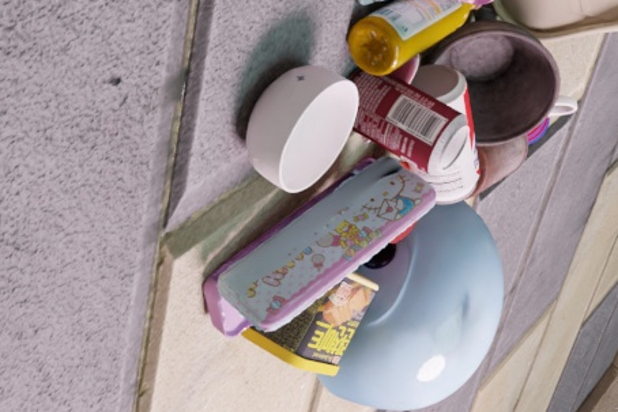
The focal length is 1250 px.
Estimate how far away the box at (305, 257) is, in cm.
112.2
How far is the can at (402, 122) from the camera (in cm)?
113.9
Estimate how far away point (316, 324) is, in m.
1.201
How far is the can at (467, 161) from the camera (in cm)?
124.6
